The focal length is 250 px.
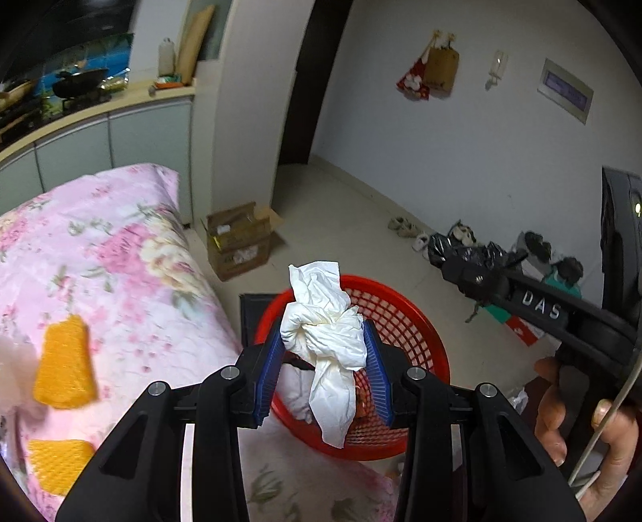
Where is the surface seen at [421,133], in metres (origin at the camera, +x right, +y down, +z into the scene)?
(0.724, -0.960, 1.486)

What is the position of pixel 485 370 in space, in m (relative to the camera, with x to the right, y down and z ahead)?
(0.868, 0.545, 1.006)

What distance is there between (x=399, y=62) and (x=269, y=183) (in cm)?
141.4

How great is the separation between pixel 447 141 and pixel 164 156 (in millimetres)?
1688

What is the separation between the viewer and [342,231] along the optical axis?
1556 mm

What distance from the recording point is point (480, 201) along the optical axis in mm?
1379

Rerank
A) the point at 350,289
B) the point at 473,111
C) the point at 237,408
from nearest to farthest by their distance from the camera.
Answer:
the point at 237,408, the point at 350,289, the point at 473,111

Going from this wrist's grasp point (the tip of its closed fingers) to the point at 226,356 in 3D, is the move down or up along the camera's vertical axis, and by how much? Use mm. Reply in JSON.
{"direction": "down", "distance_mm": 35}

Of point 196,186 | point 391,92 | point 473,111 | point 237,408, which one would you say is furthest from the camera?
point 391,92

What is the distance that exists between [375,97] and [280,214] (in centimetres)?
121.2

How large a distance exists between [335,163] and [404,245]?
106.6cm

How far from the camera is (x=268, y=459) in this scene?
0.123 m

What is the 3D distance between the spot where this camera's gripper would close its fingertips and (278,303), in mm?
115

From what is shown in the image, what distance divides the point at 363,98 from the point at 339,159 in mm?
618

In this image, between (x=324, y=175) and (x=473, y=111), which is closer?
(x=473, y=111)

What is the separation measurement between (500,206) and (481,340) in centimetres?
87.0

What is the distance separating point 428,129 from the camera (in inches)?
56.41

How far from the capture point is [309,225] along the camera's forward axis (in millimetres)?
1518

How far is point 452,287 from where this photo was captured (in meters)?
1.420

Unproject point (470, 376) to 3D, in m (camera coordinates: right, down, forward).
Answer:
(0.742, 0.538, 0.972)

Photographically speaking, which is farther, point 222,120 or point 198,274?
point 222,120

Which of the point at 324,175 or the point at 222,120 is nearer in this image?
the point at 222,120

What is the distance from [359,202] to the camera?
1.902 metres

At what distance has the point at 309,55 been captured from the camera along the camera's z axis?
1449mm

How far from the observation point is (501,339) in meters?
1.189

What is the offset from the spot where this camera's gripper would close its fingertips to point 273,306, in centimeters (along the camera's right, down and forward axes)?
(-4.4, 0.3, 10.3)

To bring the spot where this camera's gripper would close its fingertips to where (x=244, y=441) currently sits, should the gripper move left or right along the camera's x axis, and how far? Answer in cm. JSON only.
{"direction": "left", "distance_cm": 5.0}
